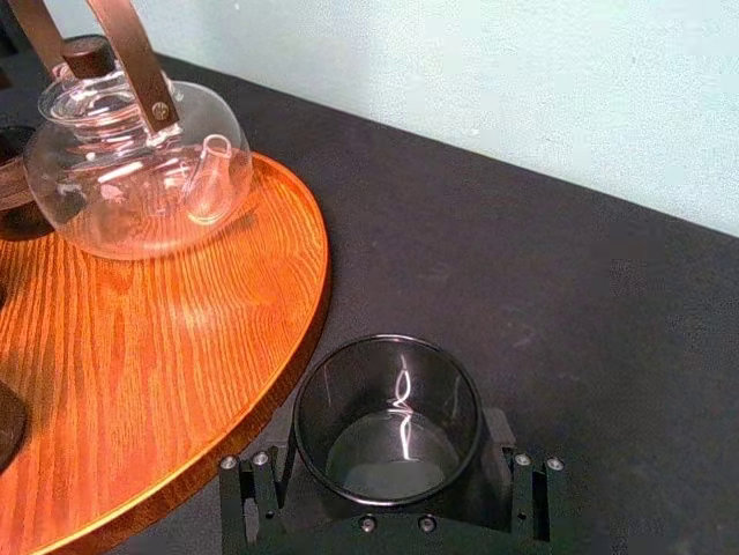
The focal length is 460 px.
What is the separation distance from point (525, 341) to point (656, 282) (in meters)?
0.09

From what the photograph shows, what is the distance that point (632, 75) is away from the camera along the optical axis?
11.00 inches

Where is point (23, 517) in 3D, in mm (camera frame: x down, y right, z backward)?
(100, -150, -195)

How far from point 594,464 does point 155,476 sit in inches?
7.58

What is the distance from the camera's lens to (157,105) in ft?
0.82

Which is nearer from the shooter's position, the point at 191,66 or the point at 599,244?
the point at 599,244

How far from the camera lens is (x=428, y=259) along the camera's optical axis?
0.29 metres

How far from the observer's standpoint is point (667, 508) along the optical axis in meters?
0.18

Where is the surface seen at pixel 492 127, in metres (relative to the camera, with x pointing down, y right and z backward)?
(-0.126, 0.096, -0.364)

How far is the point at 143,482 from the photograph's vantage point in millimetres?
201

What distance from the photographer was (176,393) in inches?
9.14

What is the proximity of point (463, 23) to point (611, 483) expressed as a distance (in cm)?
30.9

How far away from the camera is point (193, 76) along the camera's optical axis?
55.5cm

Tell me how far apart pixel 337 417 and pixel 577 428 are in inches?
4.29

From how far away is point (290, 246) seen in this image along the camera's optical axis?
304 mm

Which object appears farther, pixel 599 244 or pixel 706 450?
pixel 599 244

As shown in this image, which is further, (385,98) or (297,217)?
(385,98)

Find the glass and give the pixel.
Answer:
(387, 405)
